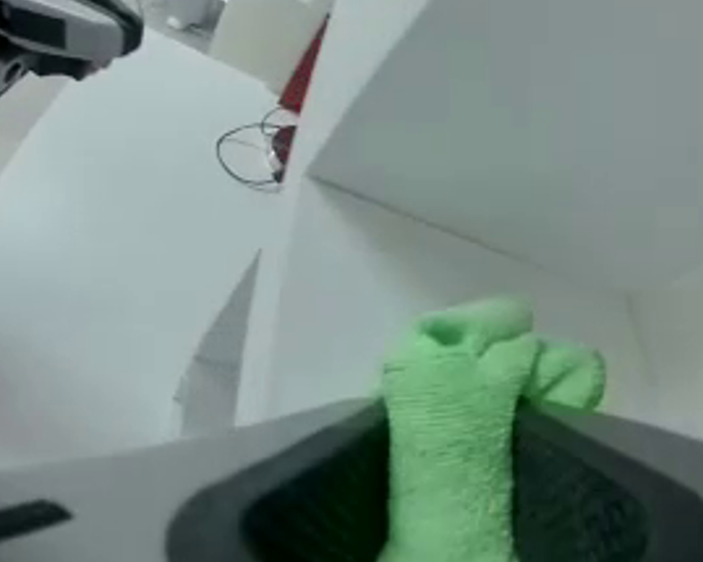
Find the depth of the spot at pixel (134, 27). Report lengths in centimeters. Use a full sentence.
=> The estimated depth of the spot at pixel (134, 27) from the camera is 20.1 centimetres.
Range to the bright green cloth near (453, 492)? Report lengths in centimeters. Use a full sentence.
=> The bright green cloth near (453, 492) sits 9.2 centimetres from the camera.
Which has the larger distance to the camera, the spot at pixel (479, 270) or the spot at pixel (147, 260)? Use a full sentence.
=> Of the spot at pixel (479, 270) and the spot at pixel (147, 260), the one sitting further away is the spot at pixel (147, 260).
